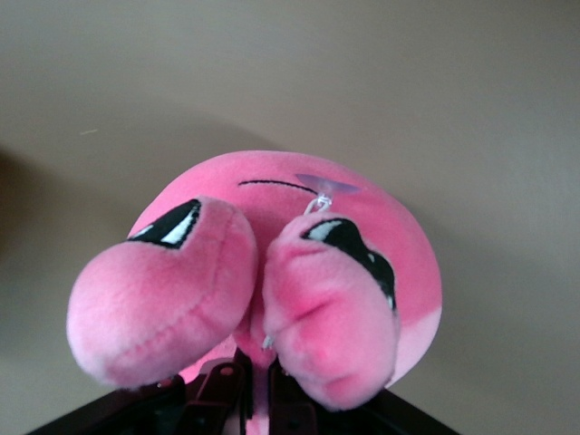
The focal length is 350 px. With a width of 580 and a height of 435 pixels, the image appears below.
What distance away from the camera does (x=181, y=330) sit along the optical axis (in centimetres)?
8.2

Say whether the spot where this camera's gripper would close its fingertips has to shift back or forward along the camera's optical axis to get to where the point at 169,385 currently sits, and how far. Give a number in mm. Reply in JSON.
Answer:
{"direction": "back", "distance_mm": 55}

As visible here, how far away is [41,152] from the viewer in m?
0.320

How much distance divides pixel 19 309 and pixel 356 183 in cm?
40.6

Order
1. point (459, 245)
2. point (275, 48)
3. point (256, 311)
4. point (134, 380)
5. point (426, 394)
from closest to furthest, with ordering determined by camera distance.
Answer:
point (134, 380) < point (256, 311) < point (275, 48) < point (459, 245) < point (426, 394)

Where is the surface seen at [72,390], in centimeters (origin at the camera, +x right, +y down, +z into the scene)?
(-25.2, 19.7, 40.0)

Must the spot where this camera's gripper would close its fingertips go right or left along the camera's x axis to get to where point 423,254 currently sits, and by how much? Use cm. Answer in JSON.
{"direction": "right", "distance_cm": 7.5}

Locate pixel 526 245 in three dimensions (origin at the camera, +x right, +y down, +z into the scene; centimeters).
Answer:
(20.2, 2.3, 29.9)

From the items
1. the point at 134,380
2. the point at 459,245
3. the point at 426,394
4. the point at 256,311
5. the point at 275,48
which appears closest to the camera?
the point at 134,380

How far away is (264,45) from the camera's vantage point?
275 millimetres

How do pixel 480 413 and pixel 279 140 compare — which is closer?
pixel 279 140

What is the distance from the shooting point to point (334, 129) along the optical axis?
0.944 ft

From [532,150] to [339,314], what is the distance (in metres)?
0.274

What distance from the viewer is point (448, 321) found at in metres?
0.327

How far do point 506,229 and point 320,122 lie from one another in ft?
0.599

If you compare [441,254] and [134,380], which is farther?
[441,254]

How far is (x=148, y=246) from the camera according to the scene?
9.0 cm

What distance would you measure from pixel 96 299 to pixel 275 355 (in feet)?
0.203

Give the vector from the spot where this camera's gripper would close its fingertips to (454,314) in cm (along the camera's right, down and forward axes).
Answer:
(16.2, 2.9, 16.0)

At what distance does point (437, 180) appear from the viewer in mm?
291

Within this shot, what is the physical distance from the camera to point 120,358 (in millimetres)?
77

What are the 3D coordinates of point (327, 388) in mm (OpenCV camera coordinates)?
(9, 42, 85)

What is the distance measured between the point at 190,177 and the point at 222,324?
8.5cm

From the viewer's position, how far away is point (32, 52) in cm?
29.5

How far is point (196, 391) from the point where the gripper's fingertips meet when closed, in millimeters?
55

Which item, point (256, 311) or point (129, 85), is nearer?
point (256, 311)

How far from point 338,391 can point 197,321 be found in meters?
0.038
